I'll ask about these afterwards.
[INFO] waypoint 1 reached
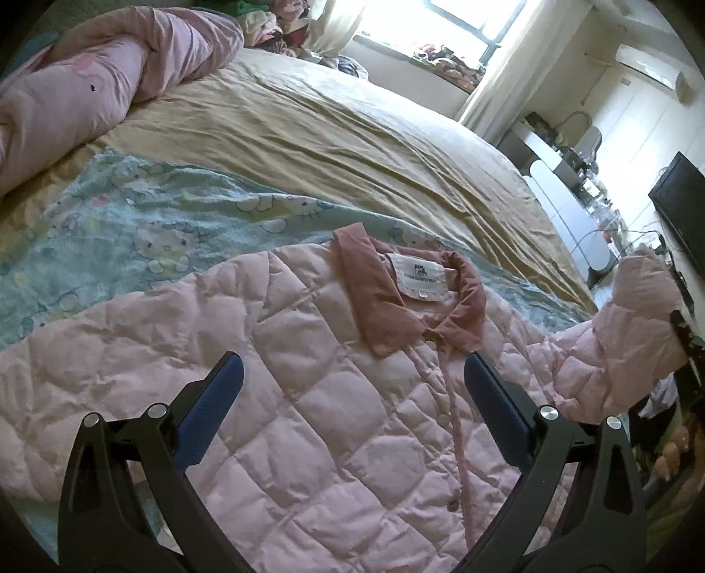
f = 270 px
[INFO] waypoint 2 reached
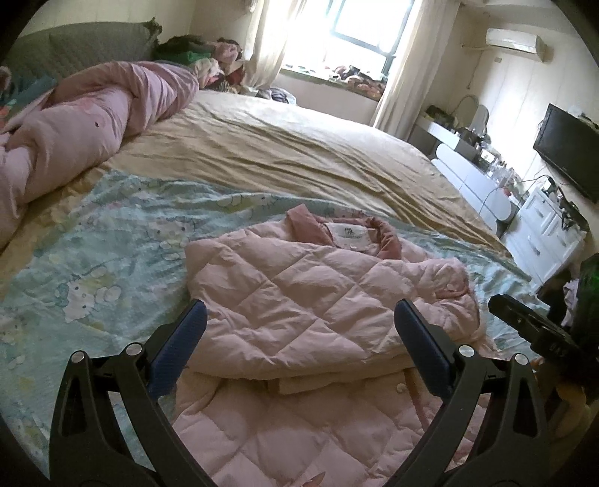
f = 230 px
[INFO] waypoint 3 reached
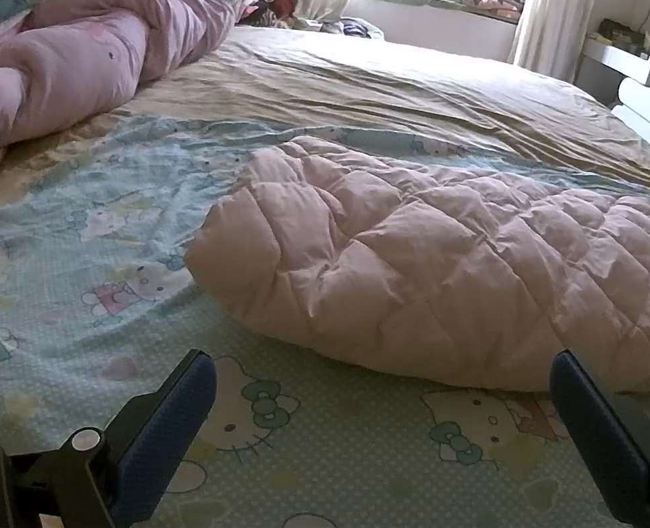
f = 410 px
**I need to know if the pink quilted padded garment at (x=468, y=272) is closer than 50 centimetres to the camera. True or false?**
True.

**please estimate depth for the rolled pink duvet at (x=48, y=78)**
56.8 centimetres.

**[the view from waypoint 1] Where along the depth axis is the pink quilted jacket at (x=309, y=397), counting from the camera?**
22.5 centimetres.

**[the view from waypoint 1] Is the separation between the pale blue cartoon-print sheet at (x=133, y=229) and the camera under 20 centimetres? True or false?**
False.

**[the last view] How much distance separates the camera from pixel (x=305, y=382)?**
30.8 centimetres.

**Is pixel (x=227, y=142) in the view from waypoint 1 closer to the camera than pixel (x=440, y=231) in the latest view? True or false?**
False.

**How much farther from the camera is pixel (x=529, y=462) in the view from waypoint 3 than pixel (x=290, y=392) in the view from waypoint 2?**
5.4 centimetres.

